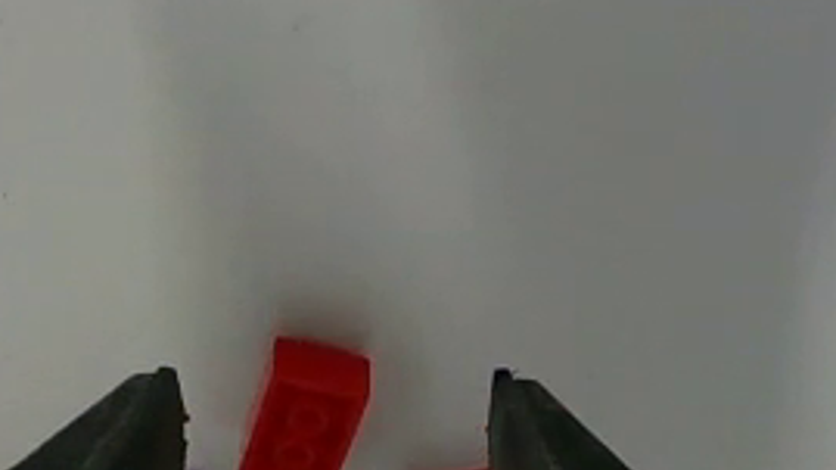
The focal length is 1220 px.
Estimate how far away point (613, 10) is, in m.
0.166
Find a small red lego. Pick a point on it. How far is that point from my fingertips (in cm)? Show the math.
Where the fingertips would meet: pixel (332, 408), depth ≈ 14.9 cm
Small red lego: pixel (309, 409), depth ≈ 19.3 cm
Ahead = object depth - fingertip depth = 19.3 - 14.9 = 4.4 cm
Right of the fingertips ≈ -0.6 cm
Down from the fingertips ≈ 0.6 cm
Straight-line distance = √(ahead² + right² + down²) = √(4.4² + (-0.6)² + 0.6²) = 4.5 cm
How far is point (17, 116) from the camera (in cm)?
17.5
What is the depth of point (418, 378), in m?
0.202
